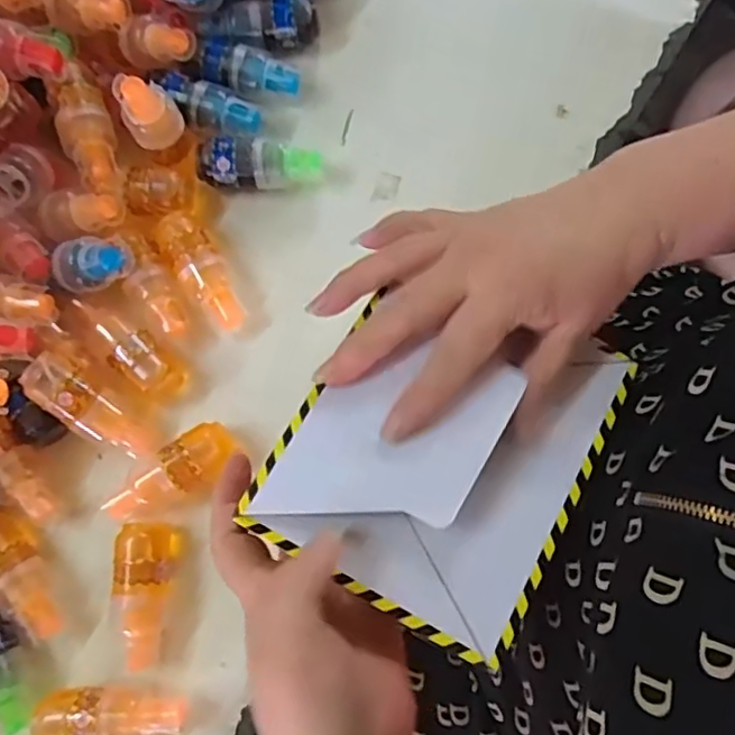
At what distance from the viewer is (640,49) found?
456mm

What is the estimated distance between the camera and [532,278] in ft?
0.958

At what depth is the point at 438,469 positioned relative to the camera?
290mm

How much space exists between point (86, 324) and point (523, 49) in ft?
1.108

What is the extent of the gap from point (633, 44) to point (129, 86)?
0.330m

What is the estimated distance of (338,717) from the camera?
25.8cm

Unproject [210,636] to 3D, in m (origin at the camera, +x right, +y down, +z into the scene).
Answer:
(-0.091, 0.156, 0.396)

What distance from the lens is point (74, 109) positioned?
1.306ft

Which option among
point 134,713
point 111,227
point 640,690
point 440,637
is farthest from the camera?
point 111,227

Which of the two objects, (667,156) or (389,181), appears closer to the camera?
(667,156)

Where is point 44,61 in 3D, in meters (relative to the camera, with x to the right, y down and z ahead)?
(-0.183, -0.173, 0.383)

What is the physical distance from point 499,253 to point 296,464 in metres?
0.129

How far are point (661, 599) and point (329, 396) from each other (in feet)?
0.512

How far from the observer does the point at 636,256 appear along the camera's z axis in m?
0.298

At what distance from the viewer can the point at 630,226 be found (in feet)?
0.972

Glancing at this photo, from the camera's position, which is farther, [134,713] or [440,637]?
[134,713]

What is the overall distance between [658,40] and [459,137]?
15.3 centimetres

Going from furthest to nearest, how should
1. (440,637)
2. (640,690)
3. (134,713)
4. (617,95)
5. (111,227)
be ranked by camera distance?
(617,95) > (111,227) > (134,713) > (440,637) > (640,690)

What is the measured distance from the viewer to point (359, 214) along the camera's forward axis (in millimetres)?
436

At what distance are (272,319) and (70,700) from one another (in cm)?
23.6

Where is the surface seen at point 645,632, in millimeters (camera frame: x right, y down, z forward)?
(90, 86, 220)

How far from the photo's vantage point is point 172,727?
1.192 ft

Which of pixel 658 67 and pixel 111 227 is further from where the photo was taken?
pixel 658 67
